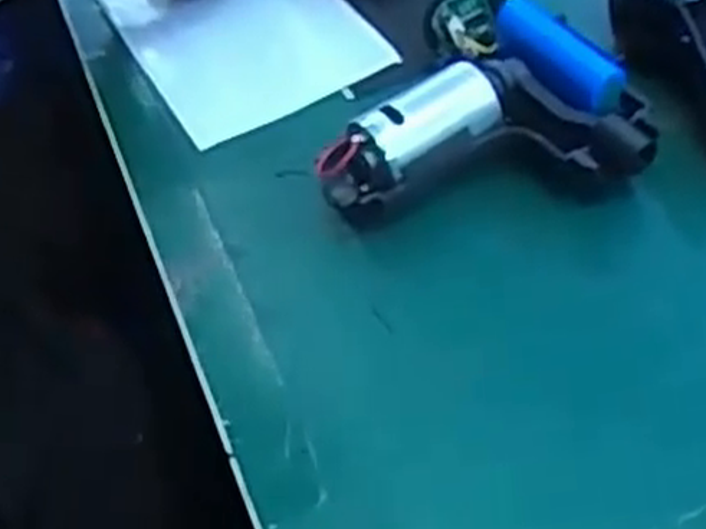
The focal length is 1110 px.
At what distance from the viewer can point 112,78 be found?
562 millimetres

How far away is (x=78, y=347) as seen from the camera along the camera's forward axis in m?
0.630

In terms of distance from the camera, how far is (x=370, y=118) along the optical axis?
457 millimetres

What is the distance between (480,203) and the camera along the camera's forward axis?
469mm

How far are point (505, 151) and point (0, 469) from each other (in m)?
0.352

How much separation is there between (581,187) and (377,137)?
0.090 m

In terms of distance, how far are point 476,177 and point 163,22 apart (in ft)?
0.707

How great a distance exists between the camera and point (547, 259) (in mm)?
453

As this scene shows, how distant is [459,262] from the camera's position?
45.4 centimetres

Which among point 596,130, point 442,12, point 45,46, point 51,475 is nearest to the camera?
point 596,130

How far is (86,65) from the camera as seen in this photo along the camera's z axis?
0.567 metres

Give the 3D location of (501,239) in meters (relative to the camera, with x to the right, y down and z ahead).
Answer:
(0.062, -0.011, 0.462)

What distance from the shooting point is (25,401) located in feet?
2.084

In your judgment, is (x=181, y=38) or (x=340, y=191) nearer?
(x=340, y=191)

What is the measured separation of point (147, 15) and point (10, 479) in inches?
10.68

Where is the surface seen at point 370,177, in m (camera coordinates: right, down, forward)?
(0.007, -0.036, 0.463)

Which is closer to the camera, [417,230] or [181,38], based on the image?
[417,230]

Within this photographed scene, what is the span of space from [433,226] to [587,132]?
75 mm

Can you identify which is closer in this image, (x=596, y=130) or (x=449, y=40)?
(x=596, y=130)

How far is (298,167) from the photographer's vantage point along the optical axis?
0.502 metres

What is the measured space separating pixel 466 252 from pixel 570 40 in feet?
0.357

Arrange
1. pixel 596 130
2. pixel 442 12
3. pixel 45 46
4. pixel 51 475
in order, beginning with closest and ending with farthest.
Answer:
1. pixel 596 130
2. pixel 442 12
3. pixel 45 46
4. pixel 51 475

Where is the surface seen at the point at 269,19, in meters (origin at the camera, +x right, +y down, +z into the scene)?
(-0.043, -0.128, 0.580)
